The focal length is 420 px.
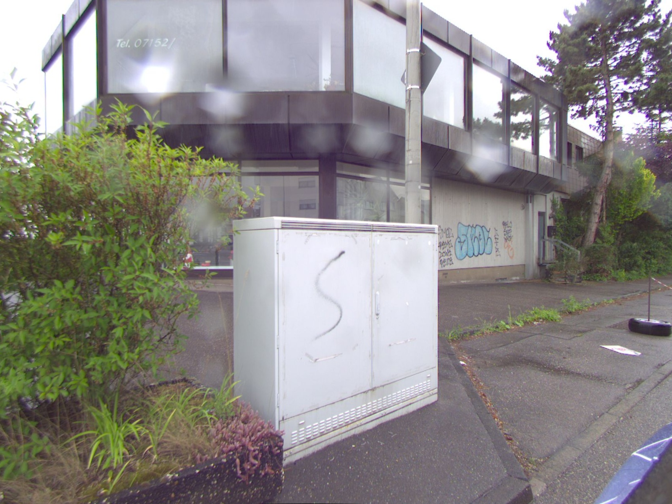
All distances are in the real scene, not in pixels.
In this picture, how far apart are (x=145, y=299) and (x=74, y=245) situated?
22.7 ft

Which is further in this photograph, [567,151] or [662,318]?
[567,151]

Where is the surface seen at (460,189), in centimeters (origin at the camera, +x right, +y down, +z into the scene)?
(430, -208, 1472)

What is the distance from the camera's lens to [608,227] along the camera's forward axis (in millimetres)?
19297

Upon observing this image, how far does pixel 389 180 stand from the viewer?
1468cm

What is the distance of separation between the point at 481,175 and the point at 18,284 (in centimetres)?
1369

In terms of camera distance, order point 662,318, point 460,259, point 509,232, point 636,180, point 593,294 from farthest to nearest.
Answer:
point 636,180
point 509,232
point 460,259
point 593,294
point 662,318

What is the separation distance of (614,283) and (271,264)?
18.5m

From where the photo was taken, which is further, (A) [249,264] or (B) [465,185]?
(B) [465,185]

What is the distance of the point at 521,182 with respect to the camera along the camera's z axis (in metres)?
16.0

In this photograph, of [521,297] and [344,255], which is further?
[521,297]

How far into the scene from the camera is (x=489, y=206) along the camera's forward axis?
16.1m

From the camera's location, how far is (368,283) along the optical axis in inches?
122

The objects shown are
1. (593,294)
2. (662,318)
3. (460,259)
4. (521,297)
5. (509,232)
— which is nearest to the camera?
(662,318)

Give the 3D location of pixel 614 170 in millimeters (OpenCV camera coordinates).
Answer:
(12444, -3512, 19423)

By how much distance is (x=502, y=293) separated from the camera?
1200 centimetres

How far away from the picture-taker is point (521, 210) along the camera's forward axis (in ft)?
59.1

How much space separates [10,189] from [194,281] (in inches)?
41.1

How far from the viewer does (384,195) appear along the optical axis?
1203cm

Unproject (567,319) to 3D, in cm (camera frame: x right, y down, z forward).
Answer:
(471, 133, 883)

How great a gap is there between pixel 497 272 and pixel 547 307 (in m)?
7.20

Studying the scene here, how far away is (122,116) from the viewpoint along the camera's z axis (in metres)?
1.96

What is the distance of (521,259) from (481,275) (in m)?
3.42
